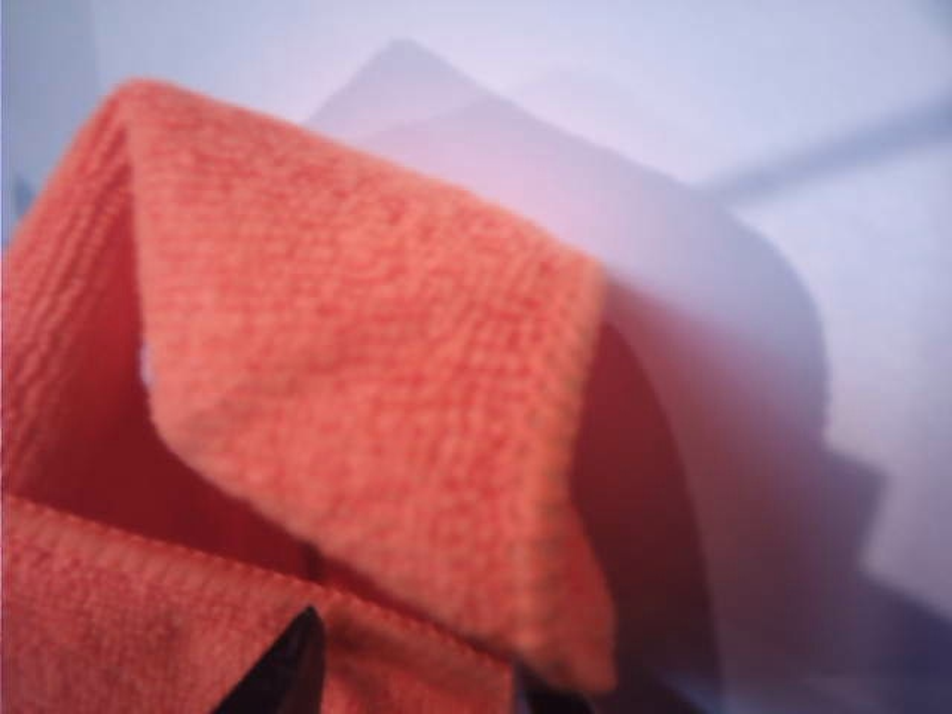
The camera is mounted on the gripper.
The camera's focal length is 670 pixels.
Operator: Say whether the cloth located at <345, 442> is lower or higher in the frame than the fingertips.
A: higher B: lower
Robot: A
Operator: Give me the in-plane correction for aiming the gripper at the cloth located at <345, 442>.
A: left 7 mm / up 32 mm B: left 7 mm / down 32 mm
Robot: A
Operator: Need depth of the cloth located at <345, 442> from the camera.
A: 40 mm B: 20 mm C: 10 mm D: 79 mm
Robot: D
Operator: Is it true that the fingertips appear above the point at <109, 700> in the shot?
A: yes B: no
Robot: A
